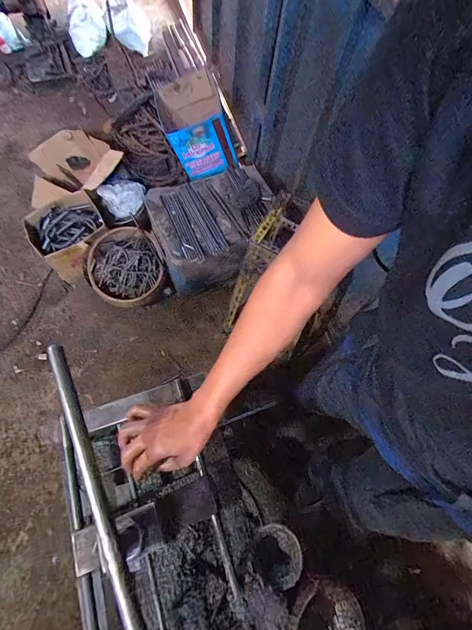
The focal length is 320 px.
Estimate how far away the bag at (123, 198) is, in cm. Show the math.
Opposite edges: (96, 190), (145, 190)
Actual span ≈ 23.5 cm
Span in the image = 145 − 96 = 49 px
Distance from the camera = focal length × actual span ÷ span in the image = 320 × 23.5 ÷ 49 = 153.5 cm
